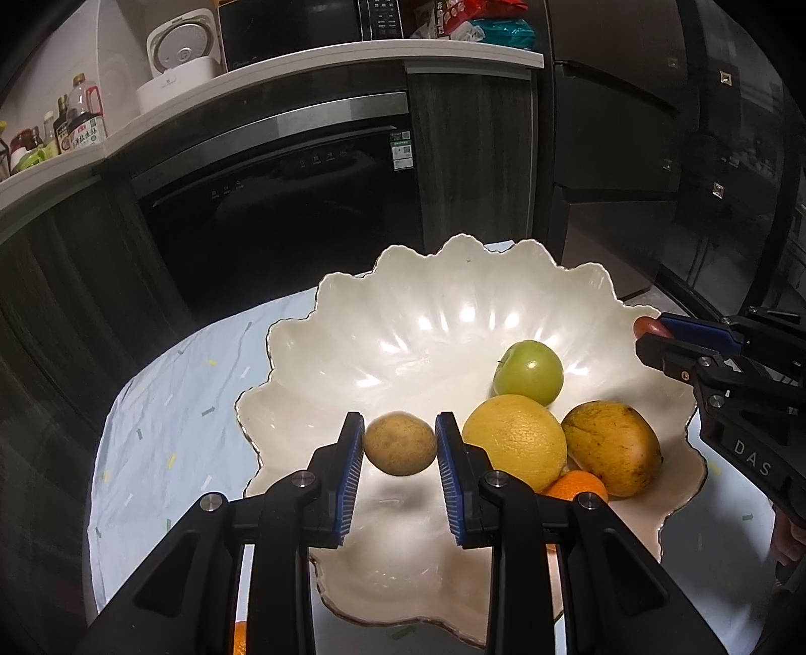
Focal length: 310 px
> If you stood in front of the camera, facing it, which way, right or left, would you turn your head to look straight at the green fruit located at 530,369?
Left
> Tapping the small brown round fruit located at 398,442 on its left side as the camera sees it: will that move the small brown round fruit located at 398,442 away from the green fruit located at 530,369?
No
> If the small brown round fruit located at 398,442 is nudged a bit to the left in the camera view, does the horizontal gap between it and the lemon located at 522,437 shrink?
No
> If a second camera were placed far out along the first camera's view direction, facing back at it, which object would it see as more distant, the small brown round fruit located at 398,442 or the green fruit located at 530,369?
The small brown round fruit
> Of the small brown round fruit located at 398,442 and the green fruit located at 530,369, is the small brown round fruit located at 398,442 the one that isn't nearer the camera?
No
